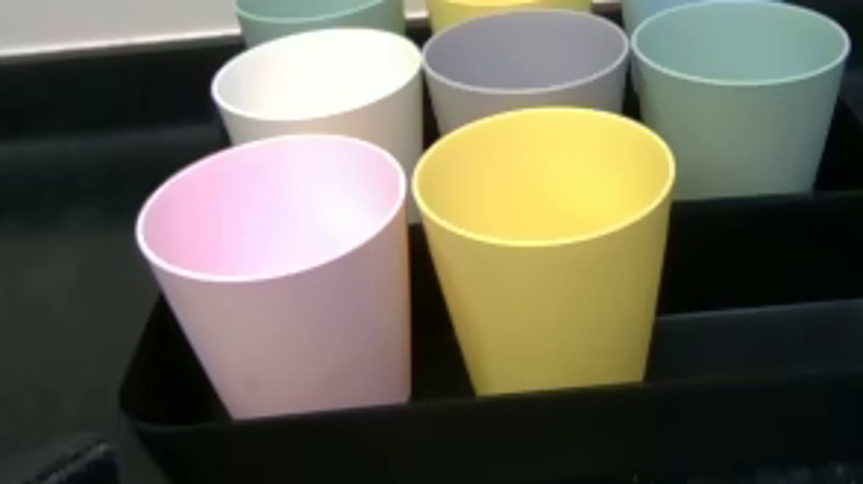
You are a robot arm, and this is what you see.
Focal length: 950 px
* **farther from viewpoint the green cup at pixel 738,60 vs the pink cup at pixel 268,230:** green cup
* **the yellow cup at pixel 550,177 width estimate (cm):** 6.1
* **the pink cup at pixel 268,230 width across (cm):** 6.5
